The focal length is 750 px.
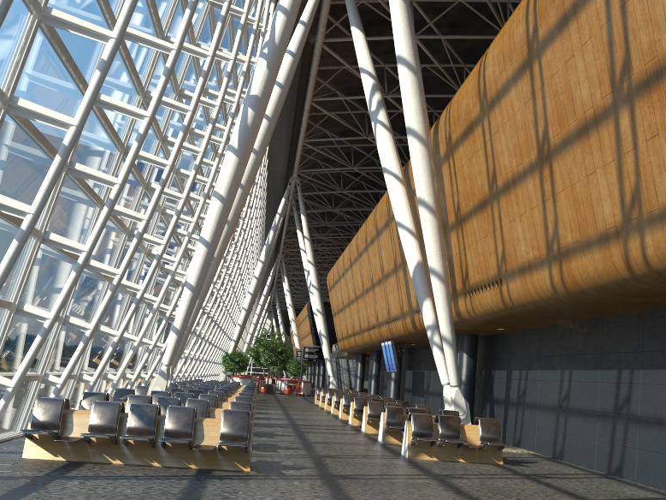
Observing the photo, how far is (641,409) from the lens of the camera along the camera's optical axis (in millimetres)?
13067

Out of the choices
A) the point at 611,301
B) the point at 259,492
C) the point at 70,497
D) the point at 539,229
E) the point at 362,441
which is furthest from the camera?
the point at 362,441

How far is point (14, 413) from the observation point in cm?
1279

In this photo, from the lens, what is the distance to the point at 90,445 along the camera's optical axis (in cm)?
1068

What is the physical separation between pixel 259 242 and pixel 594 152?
148ft

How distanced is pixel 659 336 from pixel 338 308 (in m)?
32.3

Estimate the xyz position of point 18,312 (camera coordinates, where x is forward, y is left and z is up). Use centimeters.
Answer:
(1108, 464, -93)

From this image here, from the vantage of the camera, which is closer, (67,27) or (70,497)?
(70,497)

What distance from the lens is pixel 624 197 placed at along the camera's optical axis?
10.3 meters

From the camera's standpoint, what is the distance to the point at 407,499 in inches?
362

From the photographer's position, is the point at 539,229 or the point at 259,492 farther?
the point at 539,229

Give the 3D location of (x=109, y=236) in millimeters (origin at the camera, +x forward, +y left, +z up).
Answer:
(15530, 4562, 257)

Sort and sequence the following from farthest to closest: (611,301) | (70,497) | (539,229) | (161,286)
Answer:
(161,286) → (539,229) → (611,301) → (70,497)

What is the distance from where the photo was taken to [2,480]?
8.48m

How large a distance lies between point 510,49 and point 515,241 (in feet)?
11.3

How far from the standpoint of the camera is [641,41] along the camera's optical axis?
9.52 metres

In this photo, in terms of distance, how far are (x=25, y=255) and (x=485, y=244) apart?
30.9 feet

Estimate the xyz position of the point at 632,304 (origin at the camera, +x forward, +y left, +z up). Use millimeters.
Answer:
(12663, -5029, -918)

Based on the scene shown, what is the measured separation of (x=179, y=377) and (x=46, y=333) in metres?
24.4

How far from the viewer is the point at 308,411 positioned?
29896 millimetres

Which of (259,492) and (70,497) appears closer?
(70,497)

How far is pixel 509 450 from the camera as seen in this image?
1770 cm

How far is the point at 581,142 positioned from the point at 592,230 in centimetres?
130
